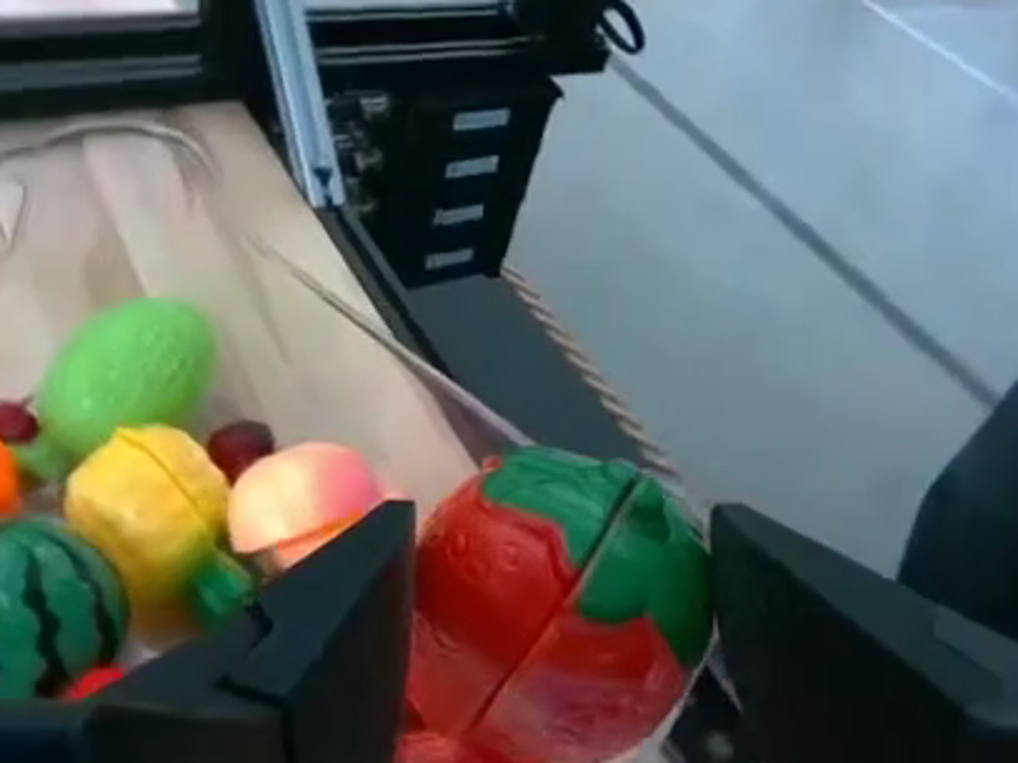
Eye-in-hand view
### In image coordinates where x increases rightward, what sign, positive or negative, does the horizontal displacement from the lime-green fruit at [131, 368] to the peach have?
Positive

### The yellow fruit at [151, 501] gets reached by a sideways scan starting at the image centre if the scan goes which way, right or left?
Left

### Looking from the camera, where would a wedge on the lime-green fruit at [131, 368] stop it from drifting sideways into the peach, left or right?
Right

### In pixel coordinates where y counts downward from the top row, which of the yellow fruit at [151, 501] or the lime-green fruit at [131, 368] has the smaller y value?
The lime-green fruit

